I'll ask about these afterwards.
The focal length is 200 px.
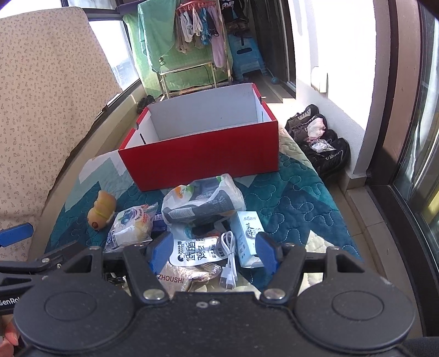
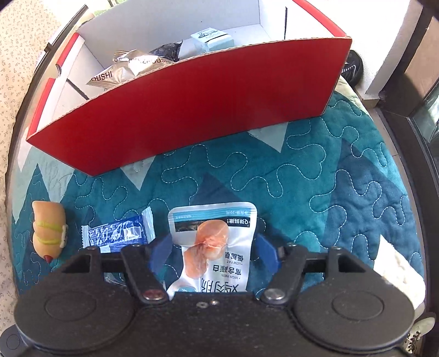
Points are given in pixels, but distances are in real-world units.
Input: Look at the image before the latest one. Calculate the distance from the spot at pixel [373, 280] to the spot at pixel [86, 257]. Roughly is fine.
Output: 12 cm
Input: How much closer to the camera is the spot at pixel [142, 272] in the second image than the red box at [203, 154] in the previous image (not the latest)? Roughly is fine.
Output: 32 cm
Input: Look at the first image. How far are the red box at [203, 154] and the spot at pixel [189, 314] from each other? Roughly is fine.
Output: 36 cm
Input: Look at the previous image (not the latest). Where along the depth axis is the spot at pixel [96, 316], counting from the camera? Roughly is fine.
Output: 4 cm
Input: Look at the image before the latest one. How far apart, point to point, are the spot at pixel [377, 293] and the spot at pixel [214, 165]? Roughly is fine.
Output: 38 cm
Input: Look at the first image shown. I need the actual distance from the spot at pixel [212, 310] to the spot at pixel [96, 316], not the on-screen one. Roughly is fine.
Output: 3 cm
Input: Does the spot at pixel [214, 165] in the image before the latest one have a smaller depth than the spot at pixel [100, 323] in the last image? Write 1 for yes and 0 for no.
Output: 0
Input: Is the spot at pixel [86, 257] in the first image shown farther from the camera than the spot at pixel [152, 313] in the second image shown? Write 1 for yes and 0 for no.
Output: 1
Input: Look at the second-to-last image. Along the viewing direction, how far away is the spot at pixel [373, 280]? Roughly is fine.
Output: 5 cm
